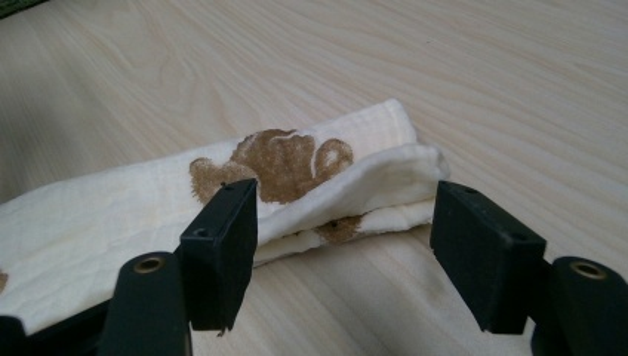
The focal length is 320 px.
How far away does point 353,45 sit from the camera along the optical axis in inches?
8.79

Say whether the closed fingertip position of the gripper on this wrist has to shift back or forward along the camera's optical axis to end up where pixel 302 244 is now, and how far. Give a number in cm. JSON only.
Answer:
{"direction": "forward", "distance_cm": 2.6}

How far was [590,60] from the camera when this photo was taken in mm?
196

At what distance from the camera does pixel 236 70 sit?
21.9 cm

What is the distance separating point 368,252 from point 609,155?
0.432 feet

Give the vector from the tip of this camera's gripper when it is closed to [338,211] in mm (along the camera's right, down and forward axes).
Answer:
(1, 7, 13)

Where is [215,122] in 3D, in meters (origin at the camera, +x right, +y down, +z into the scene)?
(-0.059, -0.033, 0.193)

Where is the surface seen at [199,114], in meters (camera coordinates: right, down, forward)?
(-0.070, -0.039, 0.198)

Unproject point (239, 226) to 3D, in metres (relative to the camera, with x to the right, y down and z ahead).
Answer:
(-0.018, 0.012, 0.078)

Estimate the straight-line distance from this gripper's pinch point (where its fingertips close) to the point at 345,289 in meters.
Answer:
0.05

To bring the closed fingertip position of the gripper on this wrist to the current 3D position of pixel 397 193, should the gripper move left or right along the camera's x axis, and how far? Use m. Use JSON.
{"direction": "right", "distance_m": 0.025}

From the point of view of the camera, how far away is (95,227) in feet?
0.46

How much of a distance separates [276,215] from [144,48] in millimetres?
205

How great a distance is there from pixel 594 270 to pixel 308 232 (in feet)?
0.31

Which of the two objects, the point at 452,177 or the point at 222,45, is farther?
the point at 222,45

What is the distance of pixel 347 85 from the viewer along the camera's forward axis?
0.20m

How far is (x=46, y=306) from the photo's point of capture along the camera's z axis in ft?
0.34

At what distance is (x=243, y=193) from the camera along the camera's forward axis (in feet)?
0.28

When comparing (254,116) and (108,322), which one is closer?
(108,322)

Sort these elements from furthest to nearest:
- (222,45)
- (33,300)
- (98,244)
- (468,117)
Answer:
1. (222,45)
2. (468,117)
3. (98,244)
4. (33,300)

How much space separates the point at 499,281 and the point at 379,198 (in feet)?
0.20

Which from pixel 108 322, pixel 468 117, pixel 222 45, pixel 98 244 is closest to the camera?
pixel 108 322

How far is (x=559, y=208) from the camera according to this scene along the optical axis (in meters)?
0.15

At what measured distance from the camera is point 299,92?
20.2cm

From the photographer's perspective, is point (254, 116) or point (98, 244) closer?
point (98, 244)

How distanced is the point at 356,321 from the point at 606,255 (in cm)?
10.7

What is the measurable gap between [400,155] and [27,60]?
0.30m
